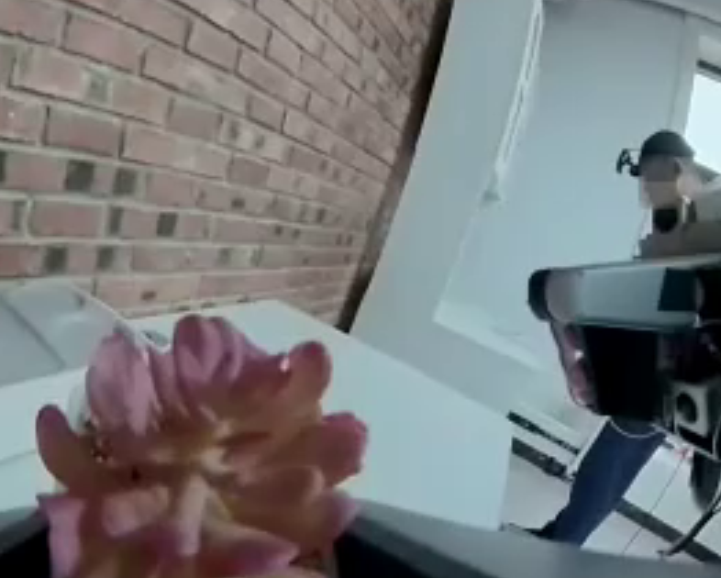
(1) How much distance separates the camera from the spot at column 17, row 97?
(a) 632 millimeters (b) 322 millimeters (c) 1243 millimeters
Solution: b
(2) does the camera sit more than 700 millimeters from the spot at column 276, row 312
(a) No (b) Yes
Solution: b
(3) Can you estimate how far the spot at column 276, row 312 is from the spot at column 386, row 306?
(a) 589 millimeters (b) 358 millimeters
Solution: a
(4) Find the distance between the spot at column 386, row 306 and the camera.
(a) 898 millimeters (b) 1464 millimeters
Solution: b
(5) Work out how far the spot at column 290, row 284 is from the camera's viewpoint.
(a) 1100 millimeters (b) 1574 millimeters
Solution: a
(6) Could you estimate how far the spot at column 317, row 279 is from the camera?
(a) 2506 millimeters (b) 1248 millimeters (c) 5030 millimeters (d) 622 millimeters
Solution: b
